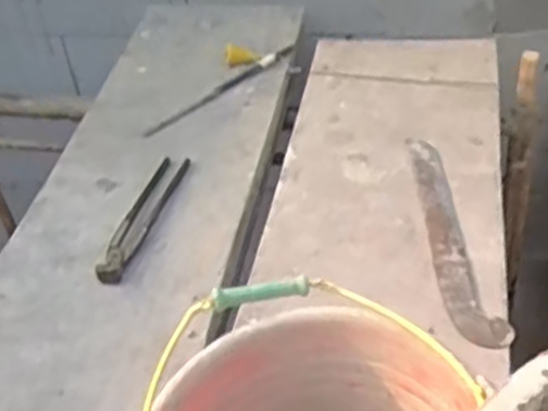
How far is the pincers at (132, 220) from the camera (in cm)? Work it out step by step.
Endpoints: (186, 158), (108, 284)
Real size ≈ 19.4 cm
Size in the image = sqrt((186 - 108)^2 + (284 - 158)^2) = 148 px
Focal length ≈ 800 px
Distance from the camera = focal length * real size / size in the image = 800 * 19.4 / 148 = 104.9 cm
